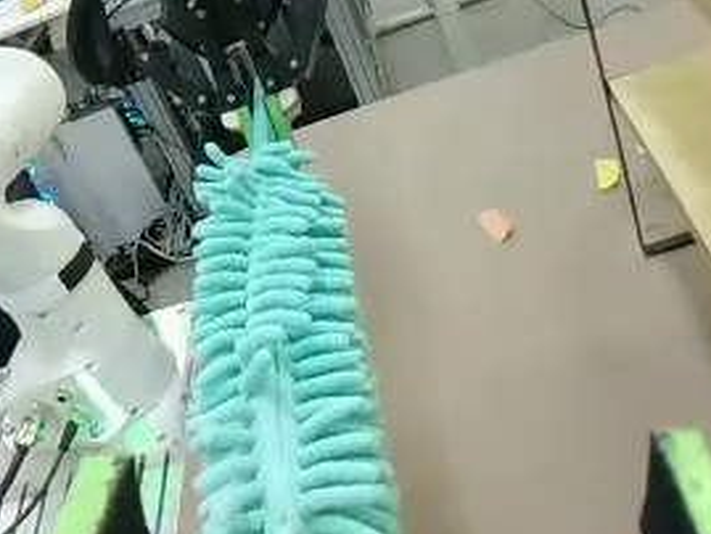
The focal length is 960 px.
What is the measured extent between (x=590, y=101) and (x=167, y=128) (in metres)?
1.683

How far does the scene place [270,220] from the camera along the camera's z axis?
0.444m

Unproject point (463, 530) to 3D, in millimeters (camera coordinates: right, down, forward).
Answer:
(70, 172, 602)

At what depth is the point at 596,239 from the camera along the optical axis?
2.524 feet

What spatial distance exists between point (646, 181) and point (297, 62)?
367 mm

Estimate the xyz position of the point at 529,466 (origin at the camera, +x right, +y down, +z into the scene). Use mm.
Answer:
(116, 134, 622)

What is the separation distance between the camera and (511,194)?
2.828 ft

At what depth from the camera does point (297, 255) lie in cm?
42.1

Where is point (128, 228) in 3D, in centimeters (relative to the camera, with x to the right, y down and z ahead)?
(-64.9, -10.5, 267.0)

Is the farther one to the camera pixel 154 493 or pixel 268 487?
pixel 154 493

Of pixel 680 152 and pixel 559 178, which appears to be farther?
pixel 559 178

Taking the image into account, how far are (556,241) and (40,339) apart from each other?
534 millimetres

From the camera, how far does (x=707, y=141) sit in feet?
1.795

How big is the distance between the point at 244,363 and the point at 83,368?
0.651m

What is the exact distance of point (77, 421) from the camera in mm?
987

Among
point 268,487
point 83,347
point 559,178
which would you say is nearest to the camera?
point 268,487

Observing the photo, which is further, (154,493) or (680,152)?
(154,493)

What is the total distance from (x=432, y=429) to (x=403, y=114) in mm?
462

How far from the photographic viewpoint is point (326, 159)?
102.8 cm

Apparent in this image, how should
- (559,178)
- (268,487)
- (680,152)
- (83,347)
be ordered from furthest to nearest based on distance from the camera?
(83,347)
(559,178)
(680,152)
(268,487)

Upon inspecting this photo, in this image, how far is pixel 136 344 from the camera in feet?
3.316

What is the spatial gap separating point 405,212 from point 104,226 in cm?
191.4

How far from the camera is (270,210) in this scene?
45.5cm
